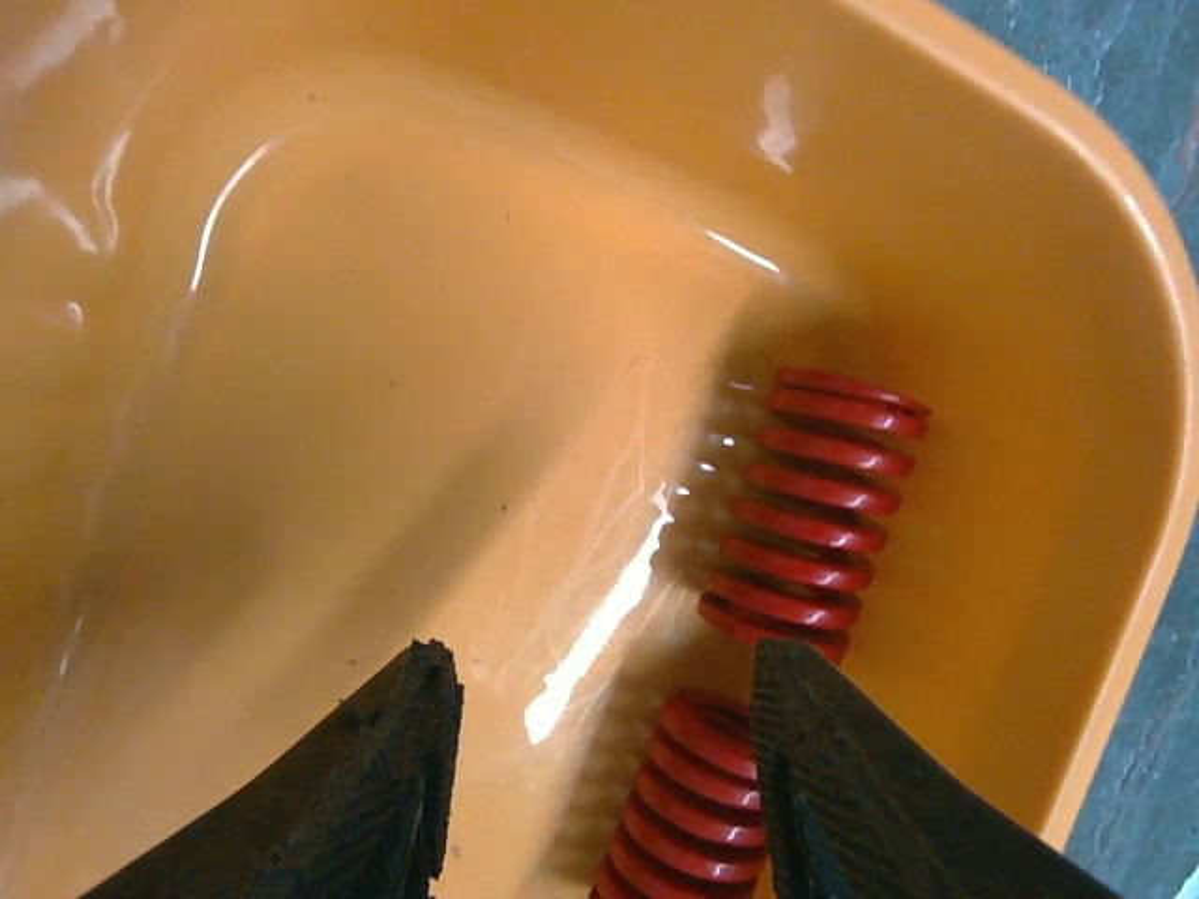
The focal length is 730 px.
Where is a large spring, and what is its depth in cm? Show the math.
Pixel: (793, 572)
Opposite edges: (746, 492), (884, 539)
Apparent size = √((884 - 746)² + (539 - 492)²) = 146 px
True size ≈ 2.8 cm
Distance = focal length · true size / apparent size = 730 · 2.8 / 146 = 14.0 cm
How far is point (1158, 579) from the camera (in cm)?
10.2
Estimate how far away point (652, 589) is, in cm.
15.4
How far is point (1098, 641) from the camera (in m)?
0.105
